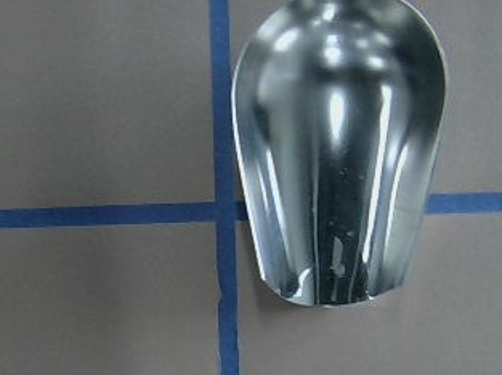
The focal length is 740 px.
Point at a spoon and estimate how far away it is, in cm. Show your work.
Pixel: (342, 74)
Opposite edges: (233, 96), (445, 96)
Size in the image = 445 - 233 = 212 px
Physical size ≈ 9.6 cm
Depth = focal length · physical size / size in the image = 740 · 9.6 / 212 = 33.5 cm
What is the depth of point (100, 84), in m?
0.388
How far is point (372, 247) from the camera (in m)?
0.350
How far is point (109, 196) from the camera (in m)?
0.385
